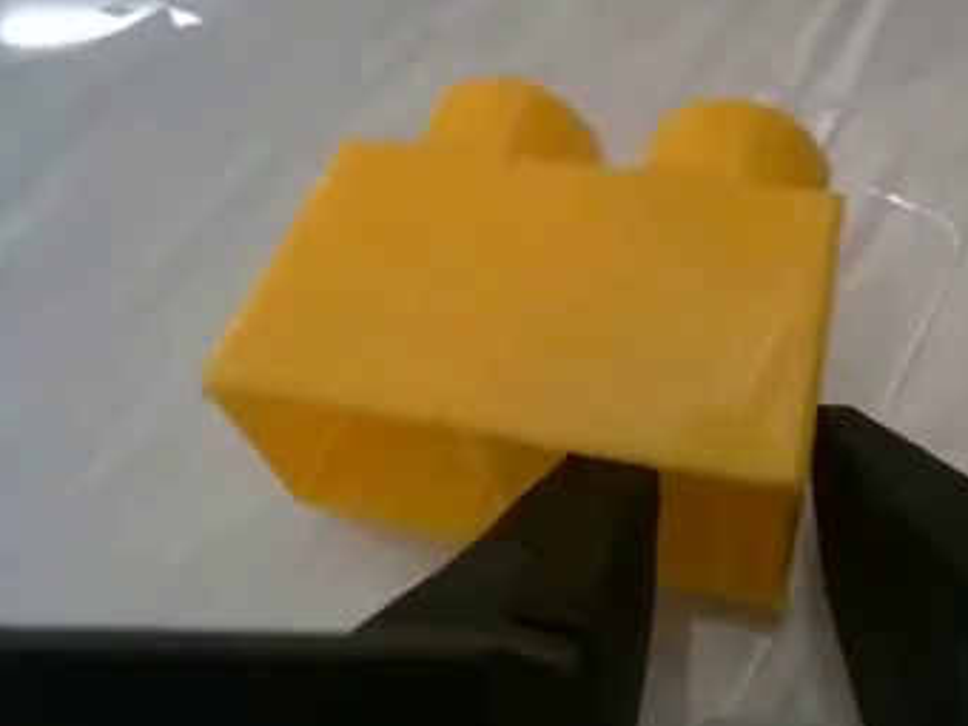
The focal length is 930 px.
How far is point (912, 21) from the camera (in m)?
0.163
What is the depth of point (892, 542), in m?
0.077
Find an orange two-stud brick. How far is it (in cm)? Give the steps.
Pixel: (542, 308)
Endpoints: (282, 244), (822, 376)
Apparent size = √((822 − 282)² + (376 − 244)²) = 556 px
True size ≈ 6.2 cm
Depth = focal length × true size / apparent size = 930 × 6.2 / 556 = 10.4 cm
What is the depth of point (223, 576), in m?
0.128
